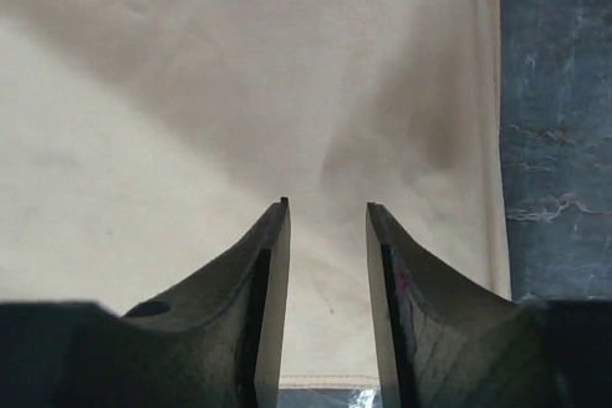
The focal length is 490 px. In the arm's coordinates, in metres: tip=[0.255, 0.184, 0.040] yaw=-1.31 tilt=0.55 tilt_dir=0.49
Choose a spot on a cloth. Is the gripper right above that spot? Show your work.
Cloth: pixel (190, 36)
Spot straight below the gripper: (340, 174)
Error right in the image ~ -0.052 m
Error up in the image ~ 0.050 m
Image right, in the arm's axes = (cos(yaw), sin(yaw)) = (cos(-1.31), sin(-1.31)) = (0.258, -0.966)
Image up, in the arm's axes = (-sin(yaw), cos(yaw)) = (0.966, 0.258)
Move = error right * image right + error up * image up = -0.052 * (0.258, -0.966) + 0.050 * (0.966, 0.258) = (0.035, 0.063) m
Target = tip + move = (0.255, 0.184) + (0.035, 0.063) = (0.290, 0.247) m
Length of the move = sqrt(0.035**2 + 0.063**2) = 0.072 m
Lined up (within 0.02 m)? 0.072 >= 0.02, so no
